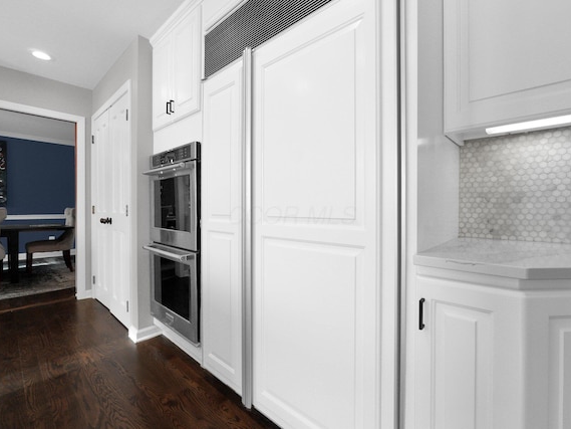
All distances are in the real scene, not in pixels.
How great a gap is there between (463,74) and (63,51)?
3441 mm

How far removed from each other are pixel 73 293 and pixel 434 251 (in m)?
4.39

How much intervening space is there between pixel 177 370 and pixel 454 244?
1.89 m

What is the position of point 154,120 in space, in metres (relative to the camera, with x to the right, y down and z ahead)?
(-1.13, -0.81, 2.57)

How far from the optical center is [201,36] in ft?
6.58

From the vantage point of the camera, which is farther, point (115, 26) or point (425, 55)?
point (115, 26)

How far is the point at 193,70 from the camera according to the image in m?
2.06

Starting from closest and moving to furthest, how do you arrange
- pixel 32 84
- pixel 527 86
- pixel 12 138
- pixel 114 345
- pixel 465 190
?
pixel 527 86, pixel 465 190, pixel 114 345, pixel 32 84, pixel 12 138

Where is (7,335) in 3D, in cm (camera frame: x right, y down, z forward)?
(-242, 105, 263)

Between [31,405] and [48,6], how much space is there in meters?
2.68

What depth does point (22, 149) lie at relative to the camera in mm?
6213

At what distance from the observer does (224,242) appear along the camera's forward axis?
1705mm

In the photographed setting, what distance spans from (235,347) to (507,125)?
5.25 ft

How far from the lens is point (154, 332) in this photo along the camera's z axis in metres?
2.58

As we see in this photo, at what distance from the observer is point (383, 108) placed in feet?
3.30

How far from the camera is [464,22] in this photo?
3.41ft

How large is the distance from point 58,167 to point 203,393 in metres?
7.03

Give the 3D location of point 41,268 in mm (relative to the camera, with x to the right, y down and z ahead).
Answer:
(-4322, 965, 5347)

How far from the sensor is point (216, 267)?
1.77 m

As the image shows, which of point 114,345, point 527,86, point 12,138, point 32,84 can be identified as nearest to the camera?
point 527,86

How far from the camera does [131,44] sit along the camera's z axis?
2.67 metres

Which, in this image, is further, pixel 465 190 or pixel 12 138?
pixel 12 138

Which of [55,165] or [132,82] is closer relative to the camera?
[132,82]
